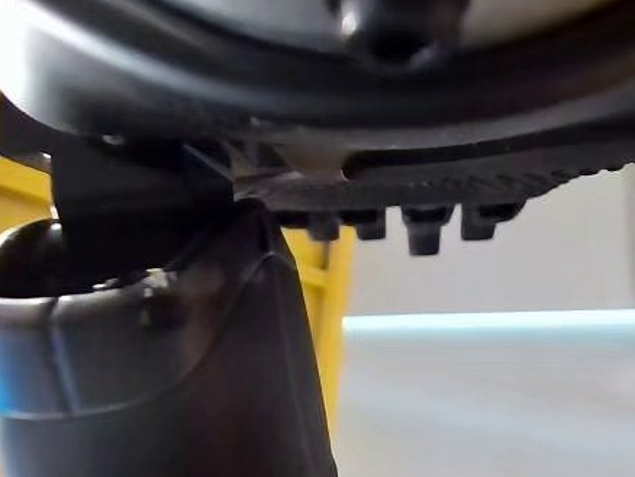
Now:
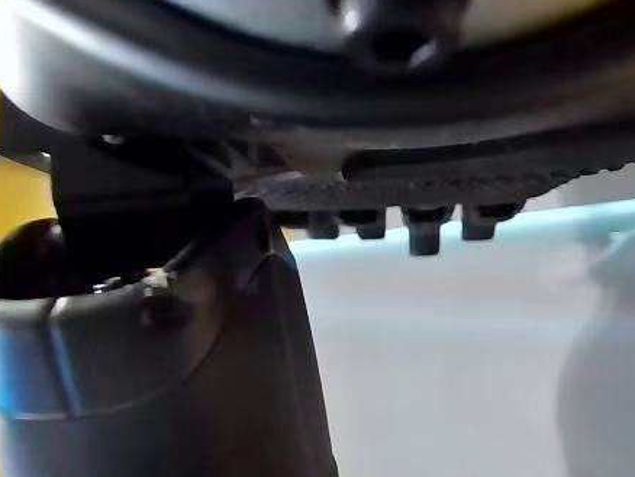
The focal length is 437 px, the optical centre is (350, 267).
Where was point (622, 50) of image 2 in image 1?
on the gripper
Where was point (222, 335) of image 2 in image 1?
on the gripper
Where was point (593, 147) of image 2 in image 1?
on the gripper
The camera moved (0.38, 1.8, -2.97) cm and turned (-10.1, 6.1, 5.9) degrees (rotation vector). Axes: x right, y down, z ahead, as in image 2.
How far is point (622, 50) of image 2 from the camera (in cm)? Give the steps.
Match in image 1: it moves with the camera, so can't triangulate
Depth ≈ 5.6 cm
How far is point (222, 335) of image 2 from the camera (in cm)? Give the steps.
Match in image 1: it moves with the camera, so can't triangulate
Depth ≈ 6.4 cm
